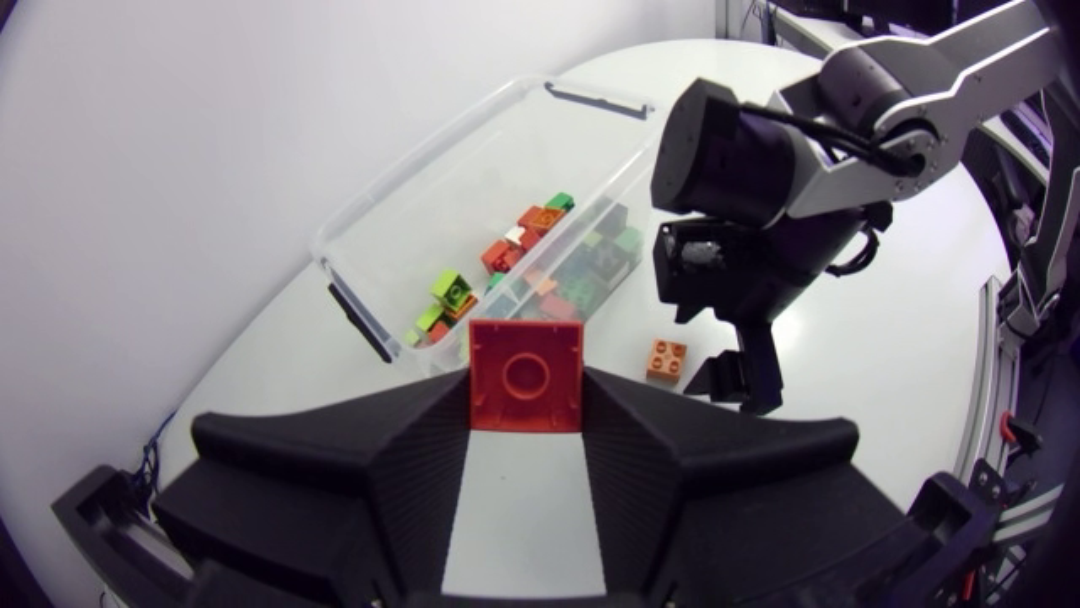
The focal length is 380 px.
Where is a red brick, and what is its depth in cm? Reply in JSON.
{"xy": [527, 372], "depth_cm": 10.5}
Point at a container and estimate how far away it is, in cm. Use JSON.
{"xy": [392, 200], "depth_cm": 32.8}
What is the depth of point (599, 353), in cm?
35.9
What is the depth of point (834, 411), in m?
0.255
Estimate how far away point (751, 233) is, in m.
0.186
